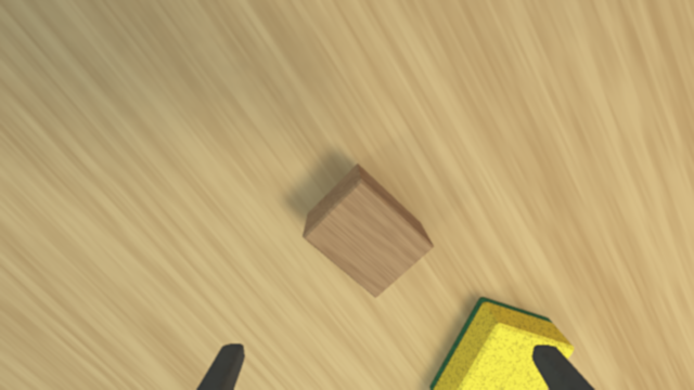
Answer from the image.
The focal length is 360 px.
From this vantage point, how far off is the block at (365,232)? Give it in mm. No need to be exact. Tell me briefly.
Close to 213mm.
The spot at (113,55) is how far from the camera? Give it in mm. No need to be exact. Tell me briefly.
Looks like 217mm.
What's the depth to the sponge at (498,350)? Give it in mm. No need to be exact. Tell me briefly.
It's roughly 250mm from the lens.
